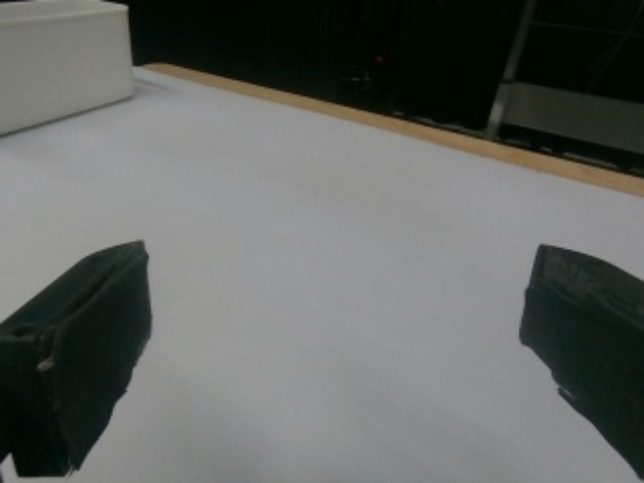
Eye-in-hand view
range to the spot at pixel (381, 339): 22.1 cm.
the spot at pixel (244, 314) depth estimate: 22.6 cm.
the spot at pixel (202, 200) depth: 31.5 cm.
